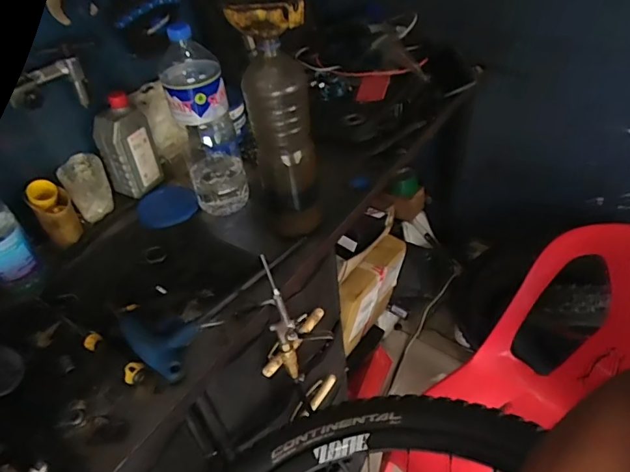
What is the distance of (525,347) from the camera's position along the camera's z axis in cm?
127.4

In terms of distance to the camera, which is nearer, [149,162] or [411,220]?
[149,162]

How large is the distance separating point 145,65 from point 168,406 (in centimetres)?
56.7

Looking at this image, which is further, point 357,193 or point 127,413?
point 357,193

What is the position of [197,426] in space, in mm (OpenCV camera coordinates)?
(-164, 267, 660)

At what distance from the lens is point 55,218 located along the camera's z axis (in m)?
0.72

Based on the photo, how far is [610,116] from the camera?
0.98m

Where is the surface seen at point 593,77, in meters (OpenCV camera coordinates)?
(0.546, -0.311, 0.925)

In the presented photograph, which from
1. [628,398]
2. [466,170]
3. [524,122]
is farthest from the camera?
[466,170]

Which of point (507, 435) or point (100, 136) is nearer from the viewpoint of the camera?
point (507, 435)

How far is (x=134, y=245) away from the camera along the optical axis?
762mm

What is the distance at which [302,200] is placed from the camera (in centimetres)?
71.7

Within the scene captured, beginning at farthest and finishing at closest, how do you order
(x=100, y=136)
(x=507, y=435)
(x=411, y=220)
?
(x=411, y=220), (x=100, y=136), (x=507, y=435)

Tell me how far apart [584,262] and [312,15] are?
804 mm

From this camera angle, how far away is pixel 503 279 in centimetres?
119.2

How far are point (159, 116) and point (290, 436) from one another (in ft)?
2.01

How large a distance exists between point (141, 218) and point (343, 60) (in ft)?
1.84

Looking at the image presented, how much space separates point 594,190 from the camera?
3.657ft

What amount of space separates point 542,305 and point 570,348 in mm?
245

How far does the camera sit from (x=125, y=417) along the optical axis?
0.56 m

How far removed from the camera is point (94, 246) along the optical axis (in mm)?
769

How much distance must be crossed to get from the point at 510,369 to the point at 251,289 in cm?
64.1

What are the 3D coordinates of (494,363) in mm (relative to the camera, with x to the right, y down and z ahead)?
(387, 276, 1021)
